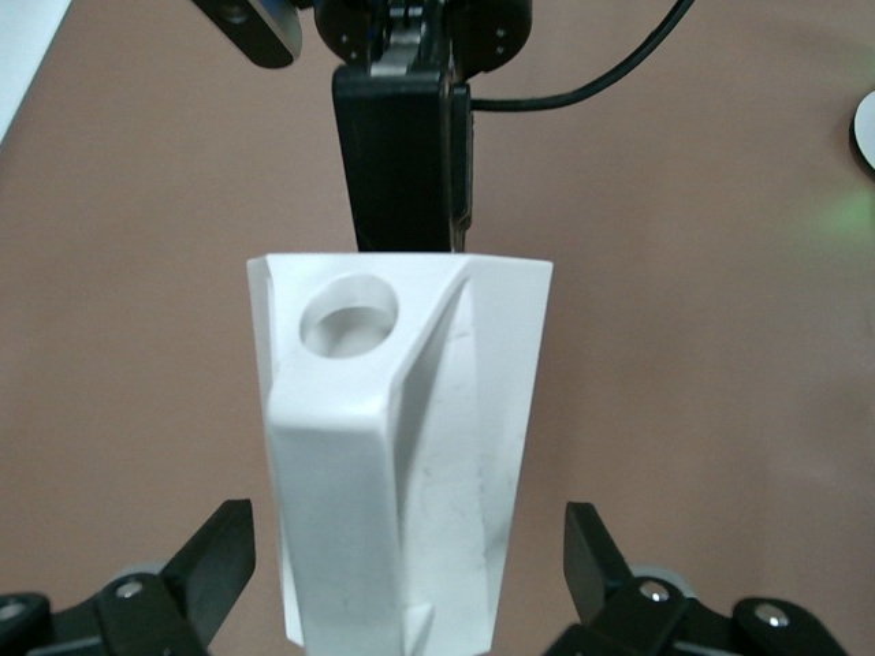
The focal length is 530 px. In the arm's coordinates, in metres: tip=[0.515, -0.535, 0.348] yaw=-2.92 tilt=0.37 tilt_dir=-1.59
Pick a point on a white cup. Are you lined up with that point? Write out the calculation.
White cup: at (397, 453)
Going straight down, the gripper lands at: (408, 534)
Gap right in the image ≈ -0.003 m
Gap up in the image ≈ 0.022 m
Image right, in the arm's axes = (cos(yaw), sin(yaw)) = (cos(-2.92), sin(-2.92)) = (-0.976, -0.220)
Image up, in the arm's axes = (-sin(yaw), cos(yaw)) = (0.220, -0.976)
Move = gap right × image right + gap up × image up = -0.003 × (-0.976, -0.220) + 0.022 × (0.220, -0.976) = (0.008, -0.021) m
Target = tip + move = (0.515, -0.535) + (0.008, -0.021) = (0.523, -0.556) m
Length of the move = √(0.008² + (-0.021)²) = 0.022 m
Lined up (within 0.02 m)? 0.022 ≥ 0.02, so no
